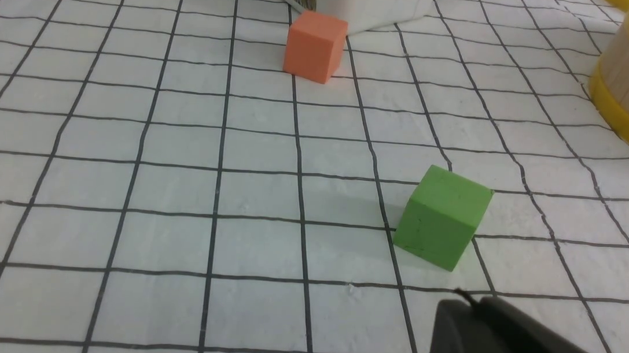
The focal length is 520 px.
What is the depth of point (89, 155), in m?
0.318
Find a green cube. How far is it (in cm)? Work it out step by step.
Pixel: (442, 218)
Edge pixels: (421, 258), (461, 176)
Size in the image = √((461 - 421)² + (258 - 176)²) = 91 px
Physical size ≈ 4.8 cm
Distance from the camera = focal length × physical size / size in the image = 520 × 4.8 / 91 = 27.4 cm
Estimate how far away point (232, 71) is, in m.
0.409
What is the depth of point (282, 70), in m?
0.420
